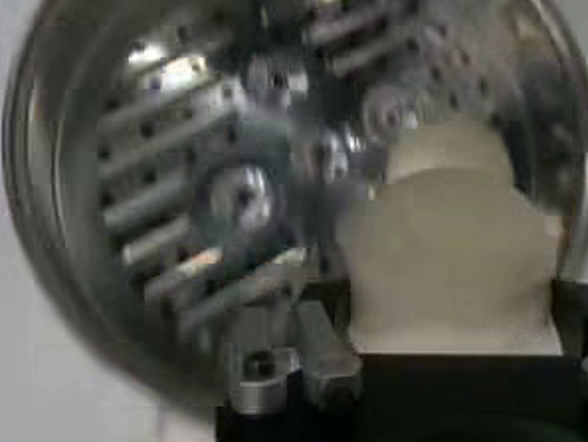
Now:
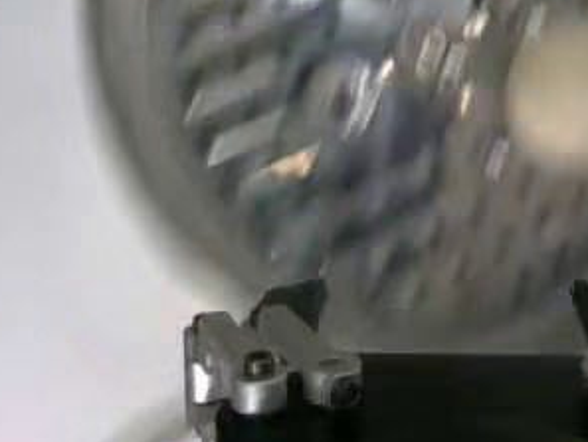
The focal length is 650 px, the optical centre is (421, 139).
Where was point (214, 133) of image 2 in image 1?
[125, 242]
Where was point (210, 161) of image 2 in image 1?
[127, 262]
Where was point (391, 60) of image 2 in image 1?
[286, 162]
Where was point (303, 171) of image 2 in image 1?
[210, 267]
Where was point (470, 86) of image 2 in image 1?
[357, 179]
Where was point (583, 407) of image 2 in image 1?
on the gripper
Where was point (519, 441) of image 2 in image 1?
on the gripper
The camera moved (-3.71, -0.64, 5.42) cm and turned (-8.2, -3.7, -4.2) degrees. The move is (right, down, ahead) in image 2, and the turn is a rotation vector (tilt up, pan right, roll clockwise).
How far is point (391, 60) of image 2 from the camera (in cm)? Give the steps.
Match in image 1: (286, 162)
Lens distortion: small
Corrected for the turn = (286, 162) rotated by (8.2, 3.7, 4.2) degrees = (331, 61)
Parallax in x = 331 - 391 = -60 px
Pixels from centre = 331 - 421 = -90 px
Depth = (focal length × move right - pixels from centre × move ahead) / parallax = (650 × (-3.71) - (-90) × 5.42) / (-60) = (-2411.5 - (-487.8)) / (-60) = -1923.7 / (-60) = 32.1 cm
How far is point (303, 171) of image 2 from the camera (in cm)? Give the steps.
Match in image 1: (210, 267)
Lens distortion: small
Corrected for the turn = (210, 267) rotated by (8.2, 3.7, 4.2) degrees = (253, 157)
Parallax in x = 253 - 303 = -50 px
Pixels from centre = 253 - 421 = -168 px
Depth = (focal length × move right - pixels from centre × move ahead) / parallax = (650 × (-3.71) - (-168) × 5.42) / (-50) = (-2411.5 - (-910.56)) / (-50) = -1500.94 / (-50) = 30.0 cm
